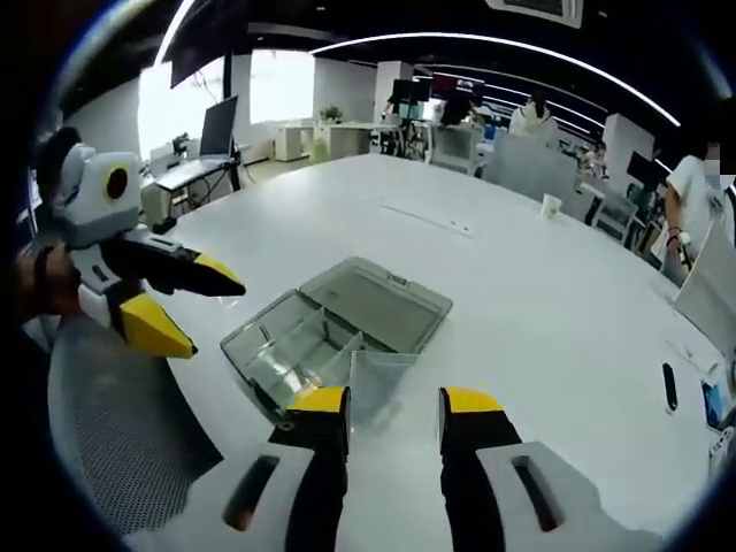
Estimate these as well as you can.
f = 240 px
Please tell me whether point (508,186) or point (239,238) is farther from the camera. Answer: Point (508,186)
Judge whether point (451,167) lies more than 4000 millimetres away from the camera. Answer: No
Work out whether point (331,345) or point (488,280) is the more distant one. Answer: Point (488,280)
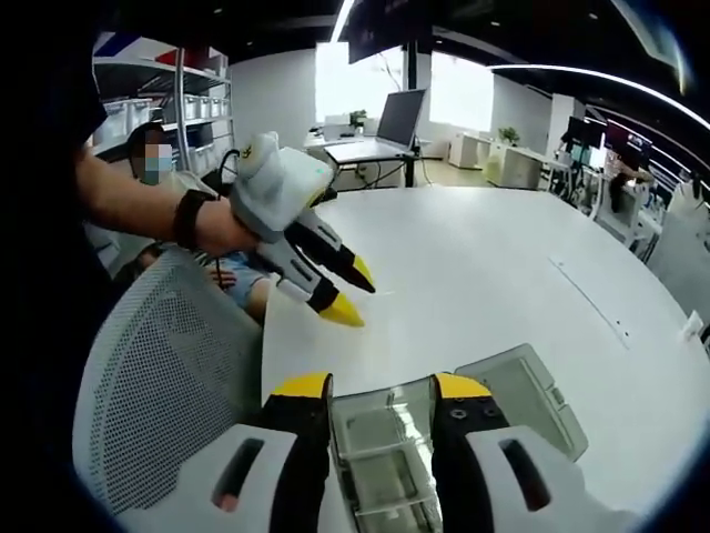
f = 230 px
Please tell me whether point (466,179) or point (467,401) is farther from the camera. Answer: Point (466,179)
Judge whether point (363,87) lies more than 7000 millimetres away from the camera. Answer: No
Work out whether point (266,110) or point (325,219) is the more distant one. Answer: Point (266,110)
